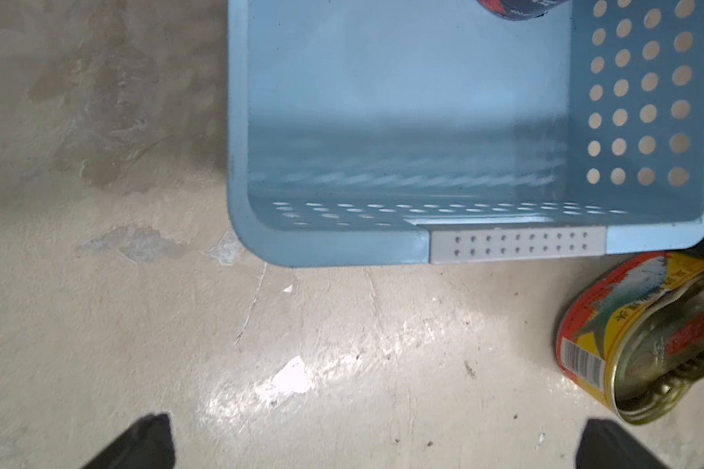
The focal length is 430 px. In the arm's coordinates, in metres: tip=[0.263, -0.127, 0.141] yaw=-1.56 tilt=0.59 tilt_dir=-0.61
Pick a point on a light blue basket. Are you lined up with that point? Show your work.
Light blue basket: pixel (436, 132)
Where the gripper would land: (293, 305)
Gap right in the picture ≈ 0.077 m
Gap up in the picture ≈ 0.083 m
Picture right, in the arm's axes = (cos(yaw), sin(yaw)) = (cos(-1.56), sin(-1.56)) = (0.011, -1.000)
Picture up, in the arm's axes = (-sin(yaw), cos(yaw)) = (1.000, 0.011)
Move = gap right × picture right + gap up × picture up = 0.077 × (0.011, -1.000) + 0.083 × (1.000, 0.011) = (0.084, -0.076) m
Target = tip + move = (0.263, -0.127) + (0.084, -0.076) = (0.347, -0.203) m
Length of the move = √(0.084² + (-0.076)²) = 0.113 m
Lined up (within 0.02 m)? 0.113 ≥ 0.02, so no
